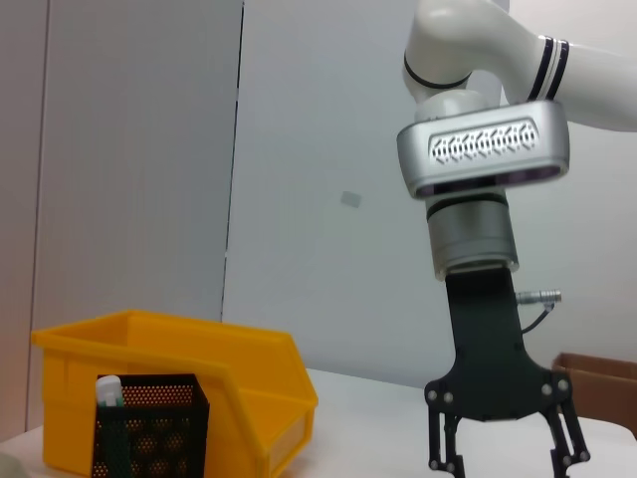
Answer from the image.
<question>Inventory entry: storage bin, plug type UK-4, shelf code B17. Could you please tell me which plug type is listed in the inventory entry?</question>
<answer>Plug type UK-4</answer>
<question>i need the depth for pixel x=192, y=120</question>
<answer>~33.6 in</answer>
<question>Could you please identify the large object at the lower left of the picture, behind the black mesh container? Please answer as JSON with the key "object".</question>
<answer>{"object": "yellow plastic storage bin"}</answer>
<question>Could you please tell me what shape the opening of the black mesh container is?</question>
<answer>The opening of the black mesh container is roughly square.</answer>
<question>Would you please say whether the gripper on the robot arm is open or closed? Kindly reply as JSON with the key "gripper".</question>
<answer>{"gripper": "open"}</answer>
